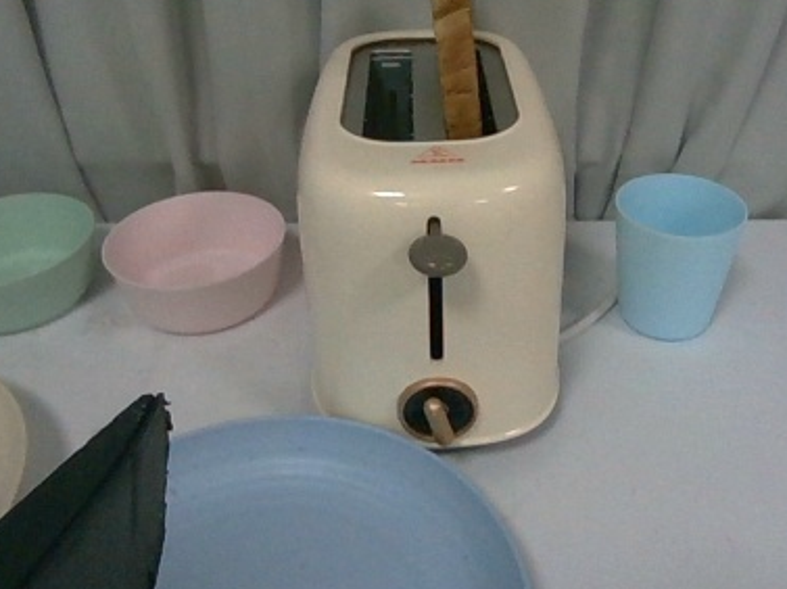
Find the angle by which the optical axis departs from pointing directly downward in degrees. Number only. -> 53
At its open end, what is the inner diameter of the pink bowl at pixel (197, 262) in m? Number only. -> 0.110
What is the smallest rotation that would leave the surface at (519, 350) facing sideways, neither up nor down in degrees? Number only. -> 1
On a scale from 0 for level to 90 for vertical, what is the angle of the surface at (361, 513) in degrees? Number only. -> 3
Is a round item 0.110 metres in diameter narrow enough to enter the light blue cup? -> no
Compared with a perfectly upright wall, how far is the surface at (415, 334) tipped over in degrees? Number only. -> 0
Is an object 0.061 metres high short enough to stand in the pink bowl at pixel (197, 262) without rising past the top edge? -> no
